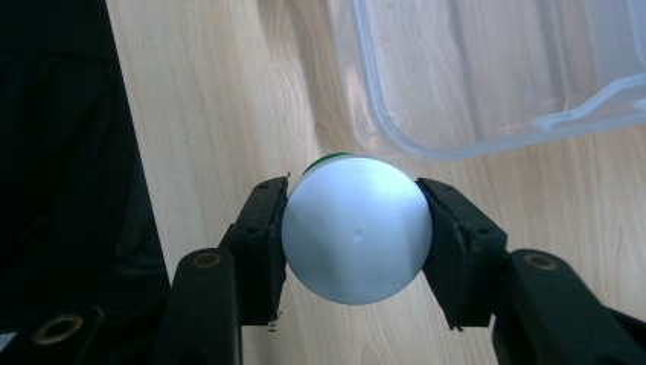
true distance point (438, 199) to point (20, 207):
326 mm
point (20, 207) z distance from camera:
265 mm
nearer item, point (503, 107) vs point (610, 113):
point (610, 113)
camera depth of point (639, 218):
268 mm
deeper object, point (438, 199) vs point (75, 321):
point (438, 199)
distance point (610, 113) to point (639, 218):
170 mm
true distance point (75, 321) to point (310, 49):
233 mm
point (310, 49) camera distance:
249 mm
